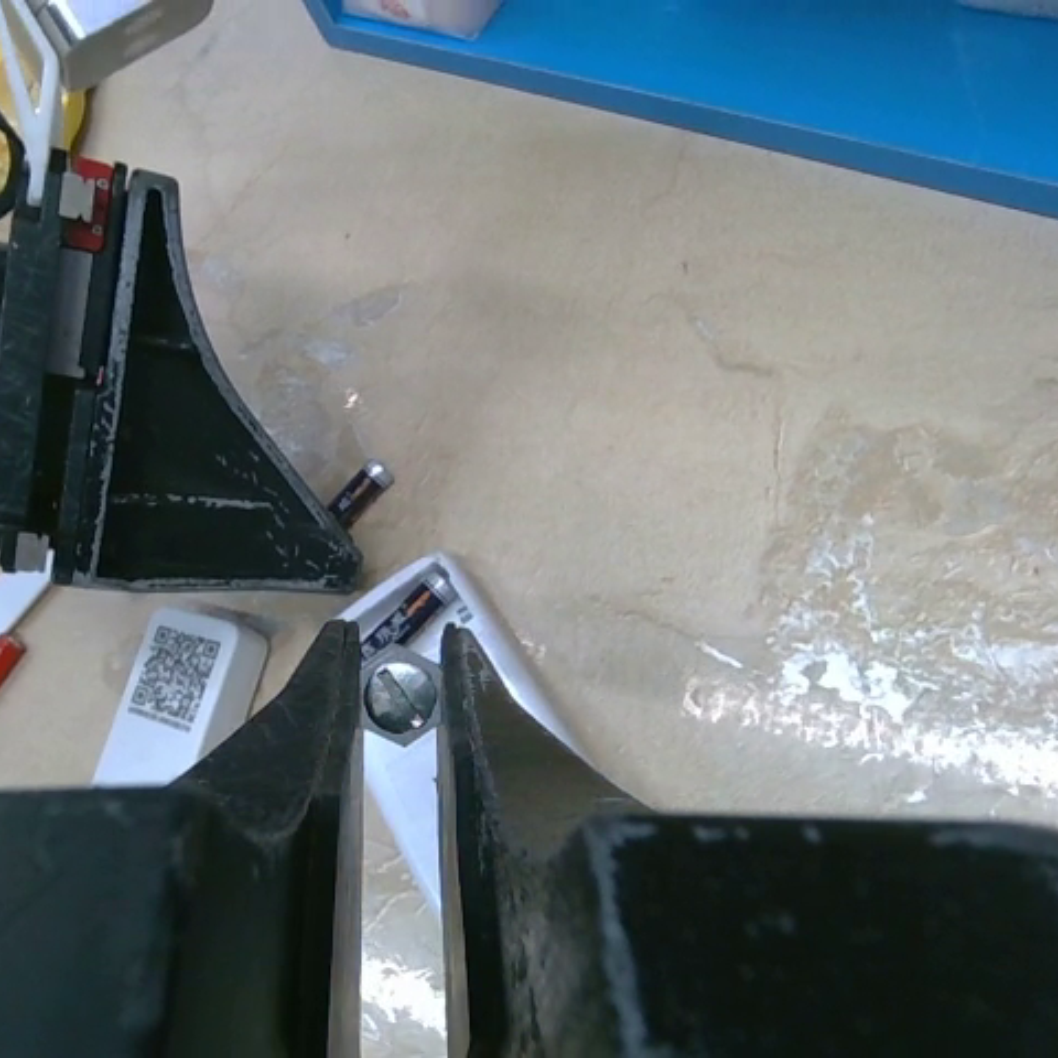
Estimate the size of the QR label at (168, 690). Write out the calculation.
Physical size ≈ 2.8 cm
Edge pixels: (158, 722), (189, 633)
Size in pixels = sqrt((189 - 158)^2 + (722 - 633)^2) = 94 px
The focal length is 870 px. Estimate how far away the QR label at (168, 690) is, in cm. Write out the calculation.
Distance = focal length * physical size / size in pixels = 870 * 2.8 / 94 = 25.9 cm
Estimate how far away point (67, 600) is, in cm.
32.0
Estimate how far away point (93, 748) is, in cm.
29.4
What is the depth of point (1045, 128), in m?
0.229
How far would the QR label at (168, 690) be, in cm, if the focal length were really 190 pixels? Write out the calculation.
Distance = focal length * physical size / size in pixels = 190 * 2.8 / 94 = 5.7 cm
